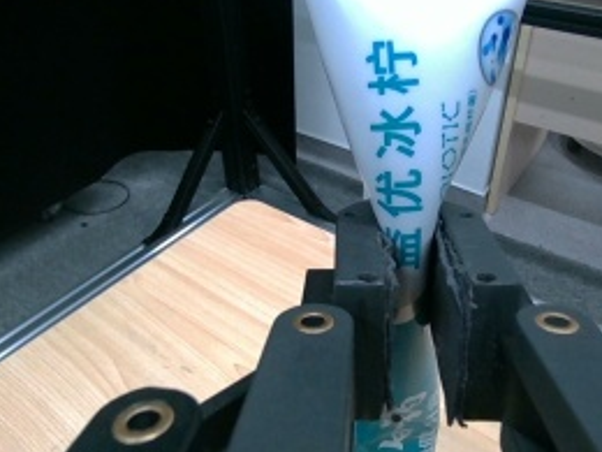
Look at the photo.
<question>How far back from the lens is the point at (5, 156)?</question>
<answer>135.9 centimetres</answer>
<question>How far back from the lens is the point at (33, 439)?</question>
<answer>38.6 centimetres</answer>
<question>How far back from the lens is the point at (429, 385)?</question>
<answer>11.0 centimetres</answer>
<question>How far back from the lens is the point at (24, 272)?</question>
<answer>145.2 centimetres</answer>
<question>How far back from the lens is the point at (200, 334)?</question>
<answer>45.0 centimetres</answer>
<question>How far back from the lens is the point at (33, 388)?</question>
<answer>42.0 centimetres</answer>
